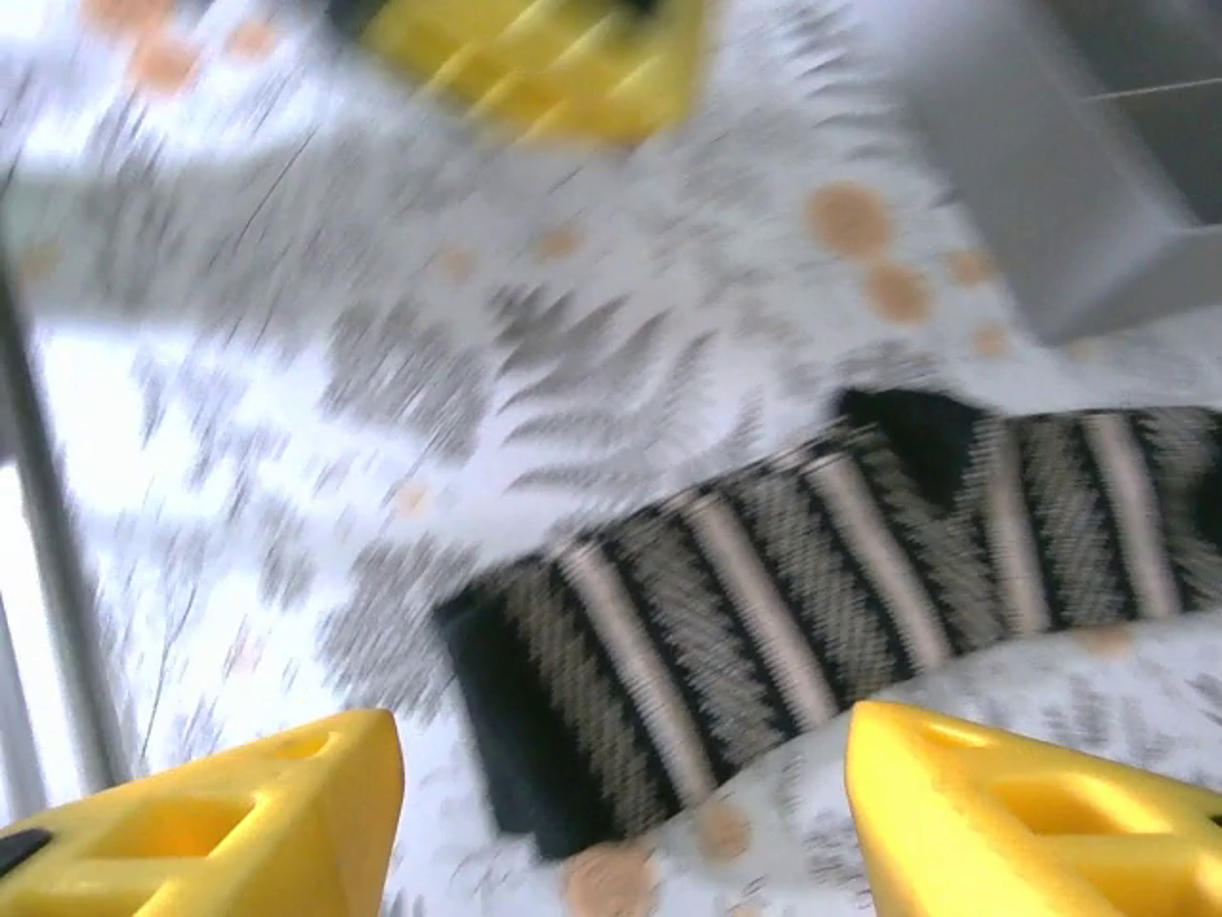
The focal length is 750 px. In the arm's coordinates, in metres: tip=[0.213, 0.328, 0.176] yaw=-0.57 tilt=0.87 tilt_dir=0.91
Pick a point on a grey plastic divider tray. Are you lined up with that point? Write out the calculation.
Grey plastic divider tray: pixel (1072, 113)
Where the gripper would land if lowered straight down: (574, 773)
Offset right in the picture ~ 0.179 m
Offset up in the picture ~ 0.218 m
Picture right, in the arm's axes = (cos(yaw), sin(yaw)) = (cos(-0.57), sin(-0.57)) = (0.842, -0.540)
Picture up, in the arm's axes = (-sin(yaw), cos(yaw)) = (0.540, 0.842)
Move = offset right * picture right + offset up * picture up = 0.179 * (0.842, -0.540) + 0.218 * (0.540, 0.842) = (0.268, 0.087) m
Goal = tip + move = (0.213, 0.328) + (0.268, 0.087) = (0.481, 0.415) m
Length of the move = sqrt(0.268**2 + 0.087**2) = 0.282 m
Lined up (within 0.02 m)? 0.282 >= 0.02, so no
